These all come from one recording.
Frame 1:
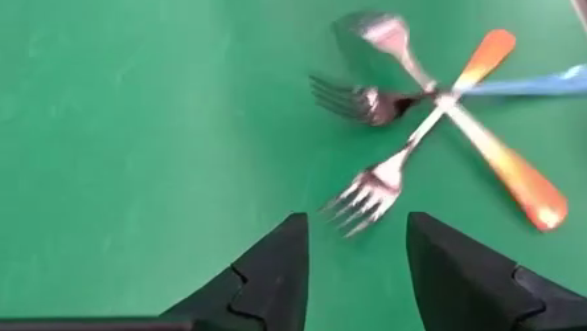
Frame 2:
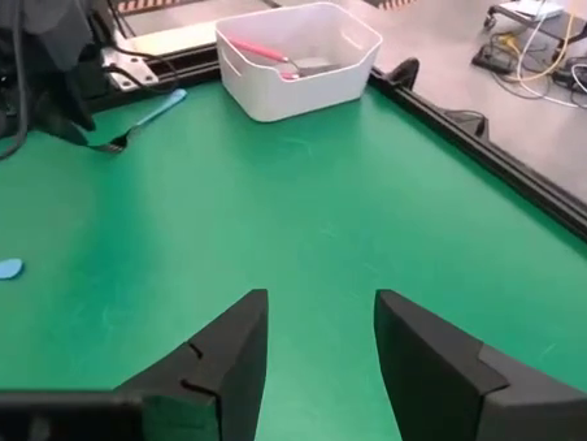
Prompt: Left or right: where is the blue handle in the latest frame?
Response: left

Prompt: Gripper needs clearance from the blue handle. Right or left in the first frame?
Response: left

